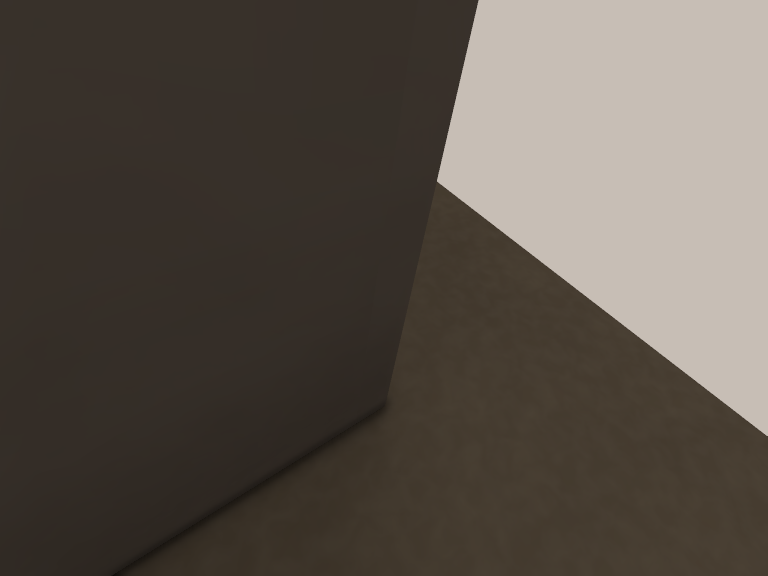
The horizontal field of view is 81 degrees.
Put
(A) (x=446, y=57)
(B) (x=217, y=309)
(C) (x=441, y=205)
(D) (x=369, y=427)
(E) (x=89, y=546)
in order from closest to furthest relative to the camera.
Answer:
(A) (x=446, y=57) < (B) (x=217, y=309) < (E) (x=89, y=546) < (D) (x=369, y=427) < (C) (x=441, y=205)

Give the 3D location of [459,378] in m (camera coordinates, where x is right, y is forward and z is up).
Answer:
(0.182, 1.075, -0.218)

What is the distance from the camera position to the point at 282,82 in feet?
1.203

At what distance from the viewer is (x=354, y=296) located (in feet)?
2.095

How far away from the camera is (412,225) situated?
2.011 feet

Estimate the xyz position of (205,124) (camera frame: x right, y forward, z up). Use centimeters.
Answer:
(-14.0, 35.0, 12.8)

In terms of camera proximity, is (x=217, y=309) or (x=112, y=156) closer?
(x=112, y=156)

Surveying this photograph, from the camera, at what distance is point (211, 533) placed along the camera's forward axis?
790mm

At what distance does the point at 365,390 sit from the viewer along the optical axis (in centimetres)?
87.9

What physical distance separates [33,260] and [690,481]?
119.7cm

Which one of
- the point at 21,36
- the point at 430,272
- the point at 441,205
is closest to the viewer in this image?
the point at 21,36

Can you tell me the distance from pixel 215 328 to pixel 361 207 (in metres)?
0.217

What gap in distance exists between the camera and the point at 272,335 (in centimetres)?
57.9

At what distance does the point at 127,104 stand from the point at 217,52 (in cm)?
7.3

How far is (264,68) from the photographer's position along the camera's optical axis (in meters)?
0.350

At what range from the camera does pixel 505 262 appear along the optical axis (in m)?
1.392

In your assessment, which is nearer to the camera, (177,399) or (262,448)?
(177,399)

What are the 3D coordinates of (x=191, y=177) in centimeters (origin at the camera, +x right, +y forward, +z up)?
(-16.0, 37.2, 9.2)

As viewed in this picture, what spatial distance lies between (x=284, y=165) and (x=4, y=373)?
30.1 centimetres

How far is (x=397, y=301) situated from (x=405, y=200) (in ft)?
0.679

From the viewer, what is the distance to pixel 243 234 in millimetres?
444

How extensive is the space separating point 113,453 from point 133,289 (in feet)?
0.840

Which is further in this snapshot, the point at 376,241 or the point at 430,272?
the point at 430,272
